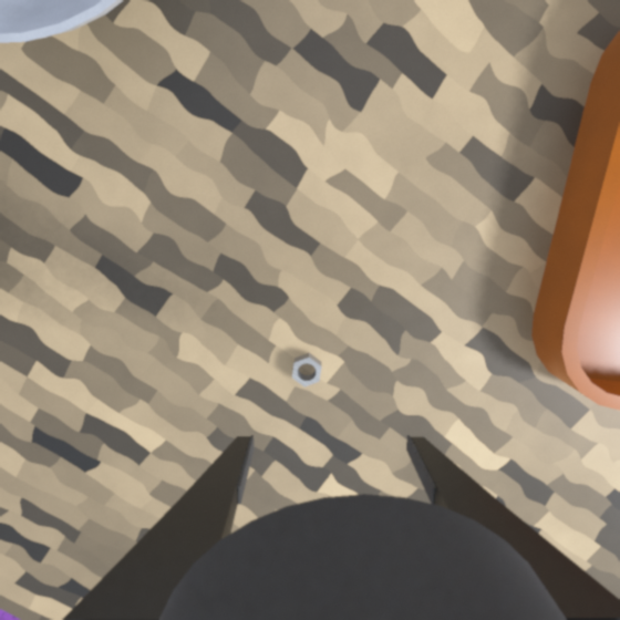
distance the nut at <310, 378> to the point at <585, 453> (m)	0.18
depth reading for the nut at <310, 378> (m)	0.23
the point at <585, 453> distance from lens (m)	0.25
nearer to lens (the point at <331, 492> / the point at <239, 175>)	point at <239, 175>
direct distance the point at <239, 175>–the point at <564, 58> (m)	0.17
